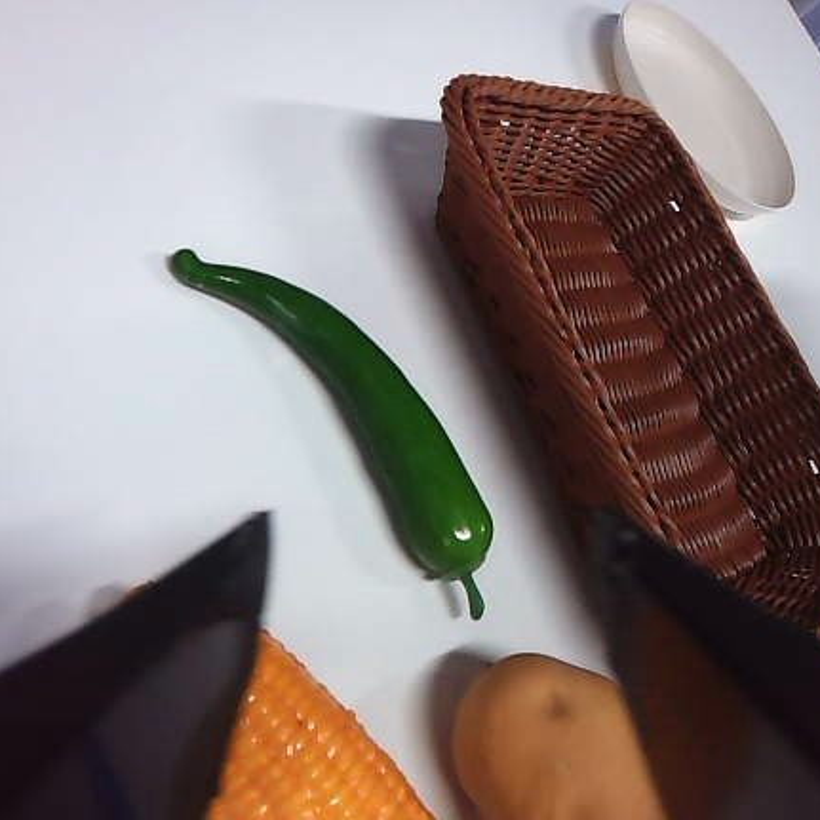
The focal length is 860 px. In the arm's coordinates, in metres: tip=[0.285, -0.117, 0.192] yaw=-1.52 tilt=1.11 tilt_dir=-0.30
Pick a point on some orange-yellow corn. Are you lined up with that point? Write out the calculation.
Orange-yellow corn: at (307, 761)
Where the gripper would land if lowered vertically: (79, 788)
Offset right in the image ≈ 0.044 m
Offset up in the image ≈ 0.003 m
Image right, in the arm's axes = (cos(yaw), sin(yaw)) = (cos(-1.52), sin(-1.52)) = (0.051, -0.999)
Image up, in the arm's axes = (-sin(yaw), cos(yaw)) = (0.999, 0.051)
Move = offset right * image right + offset up * image up = 0.044 * (0.051, -0.999) + 0.003 * (0.999, 0.051) = (0.005, -0.044) m
Target = tip + move = (0.285, -0.117) + (0.005, -0.044) = (0.290, -0.161) m
Length of the move = sqrt(0.005^2 + (-0.044)^2) = 0.044 m
Lined up (within 0.02 m)? 0.044 >= 0.02, so no
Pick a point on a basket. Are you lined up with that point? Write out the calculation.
Basket: at (682, 415)
Where the gripper would land if lowered vertically: (79, 788)
Offset right in the image ≈ 0.266 m
Offset up in the image ≈ 0.209 m
Image right, in the arm's axes = (cos(yaw), sin(yaw)) = (cos(-1.52), sin(-1.52)) = (0.051, -0.999)
Image up, in the arm's axes = (-sin(yaw), cos(yaw)) = (0.999, 0.051)
Move = offset right * image right + offset up * image up = 0.266 * (0.051, -0.999) + 0.209 * (0.999, 0.051) = (0.222, -0.255) m
Target = tip + move = (0.285, -0.117) + (0.222, -0.255) = (0.507, -0.372) m
Length of the move = sqrt(0.222^2 + (-0.255)^2) = 0.338 m
Lined up (within 0.02 m)? 0.338 >= 0.02, so no
